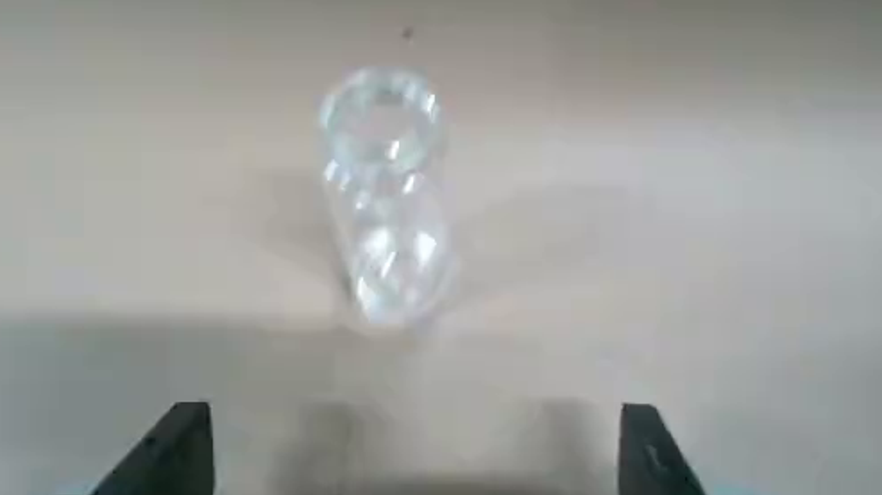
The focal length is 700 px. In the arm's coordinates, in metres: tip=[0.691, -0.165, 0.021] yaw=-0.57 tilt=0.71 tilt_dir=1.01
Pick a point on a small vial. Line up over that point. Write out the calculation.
Small vial: at (381, 125)
Going straight down, the gripper lands at: (427, 435)
Offset right in the image ≈ -0.013 m
Offset up in the image ≈ 0.078 m
Image right, in the arm's axes = (cos(yaw), sin(yaw)) = (cos(-0.57), sin(-0.57)) = (0.842, -0.540)
Image up, in the arm's axes = (-sin(yaw), cos(yaw)) = (0.540, 0.842)
Move = offset right × image right + offset up × image up = -0.013 × (0.842, -0.540) + 0.078 × (0.540, 0.842) = (0.031, 0.073) m
Goal = tip + move = (0.691, -0.165) + (0.031, 0.073) = (0.722, -0.092) m
Length of the move = √(0.031² + 0.073²) = 0.079 m
Lined up before the move (within 0.02 m)? 0.079 ≥ 0.02, so no
